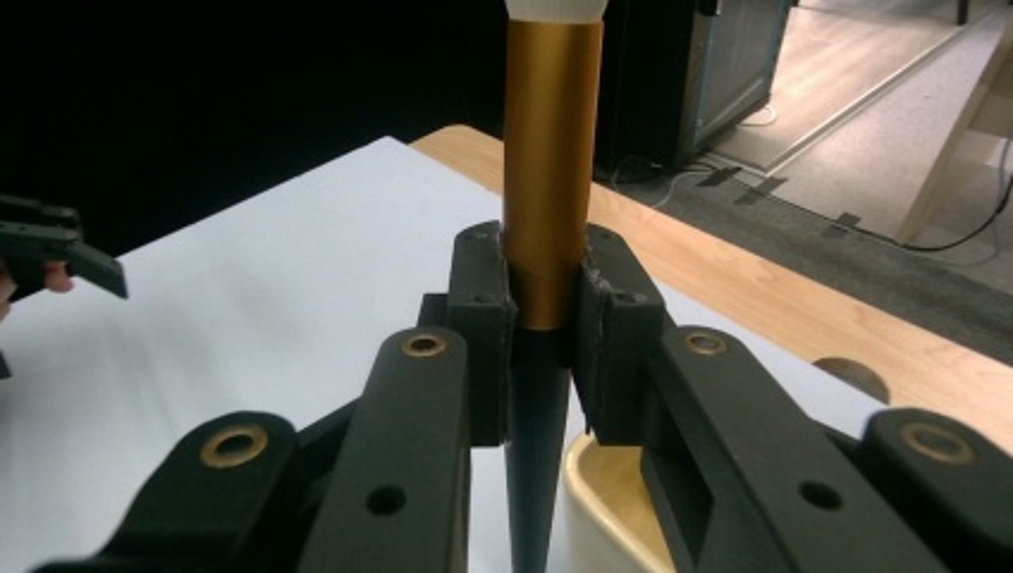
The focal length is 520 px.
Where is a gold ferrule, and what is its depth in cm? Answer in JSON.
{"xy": [553, 51], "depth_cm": 7.9}
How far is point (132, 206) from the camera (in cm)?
84.4
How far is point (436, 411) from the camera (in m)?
0.060
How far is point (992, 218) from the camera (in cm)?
138.1
